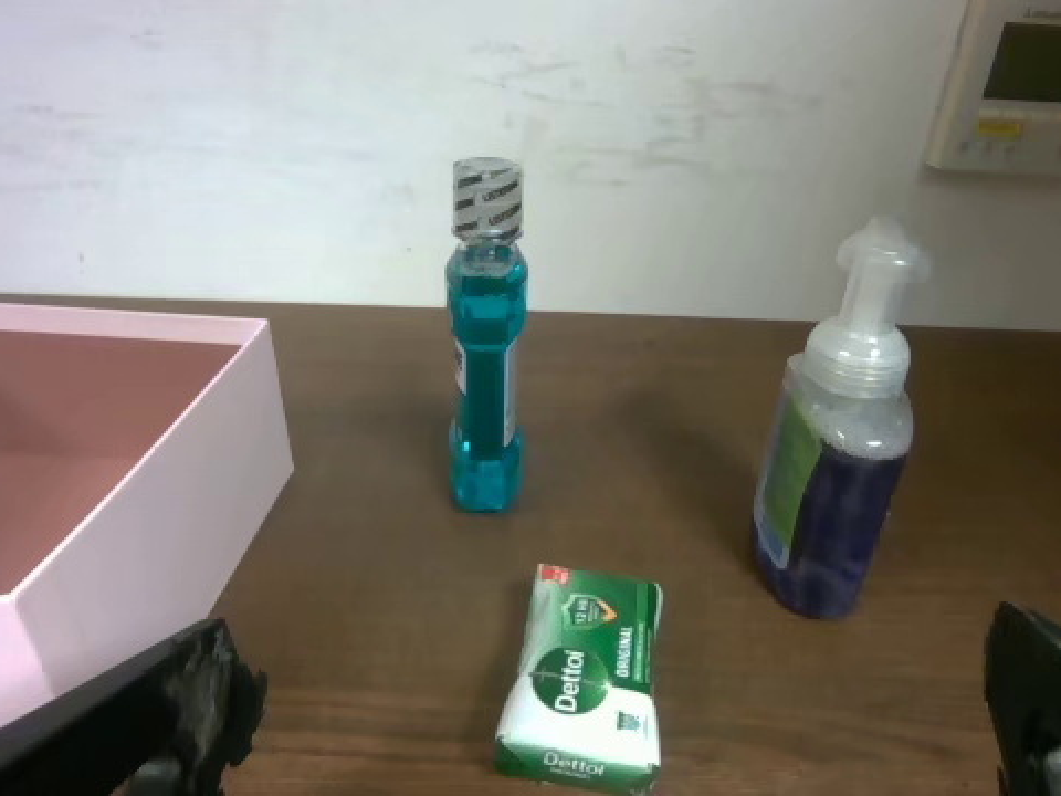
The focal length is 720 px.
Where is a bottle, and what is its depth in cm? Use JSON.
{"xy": [843, 430], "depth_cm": 29.5}
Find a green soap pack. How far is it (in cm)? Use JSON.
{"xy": [578, 730], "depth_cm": 24.2}
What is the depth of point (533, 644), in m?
0.270
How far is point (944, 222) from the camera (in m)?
0.609
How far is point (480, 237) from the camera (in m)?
0.323
